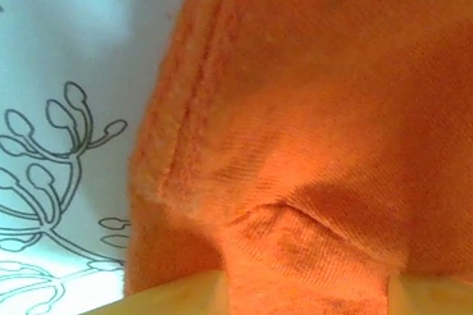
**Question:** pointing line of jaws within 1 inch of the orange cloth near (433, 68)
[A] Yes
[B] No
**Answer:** [B] No

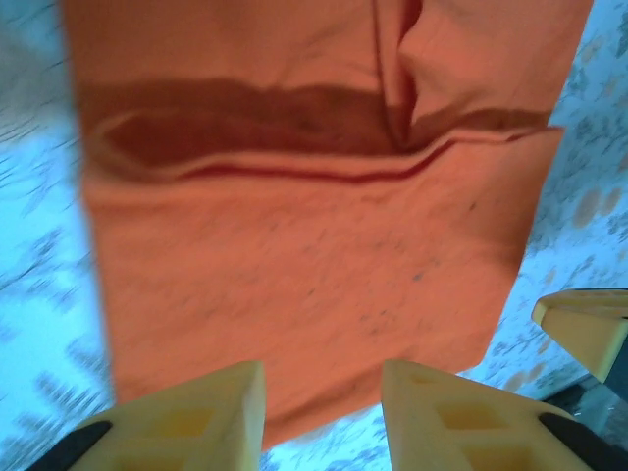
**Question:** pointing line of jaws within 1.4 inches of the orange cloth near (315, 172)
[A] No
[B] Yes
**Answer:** [B] Yes

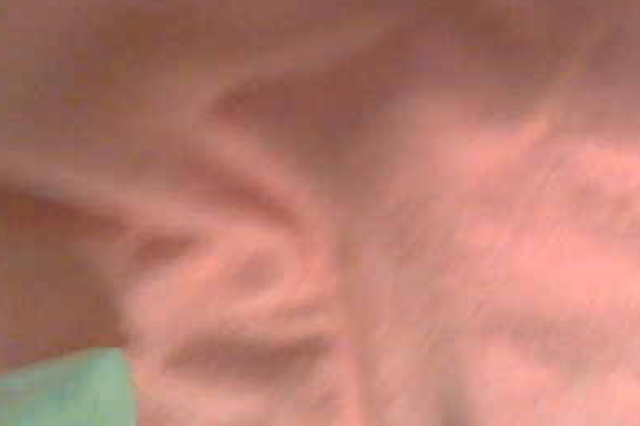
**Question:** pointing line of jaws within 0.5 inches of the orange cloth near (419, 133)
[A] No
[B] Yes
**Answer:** [A] No

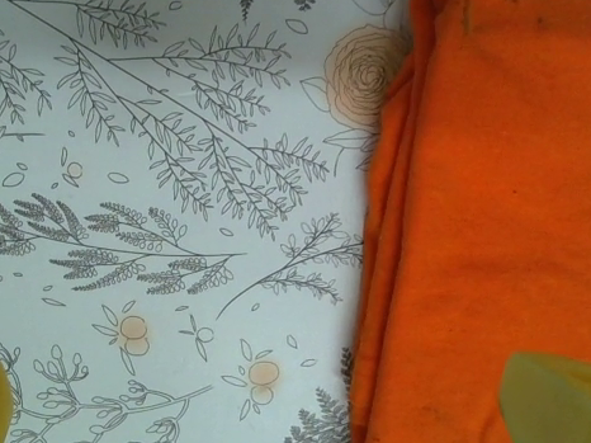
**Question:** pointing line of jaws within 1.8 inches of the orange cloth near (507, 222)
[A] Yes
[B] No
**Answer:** [B] No

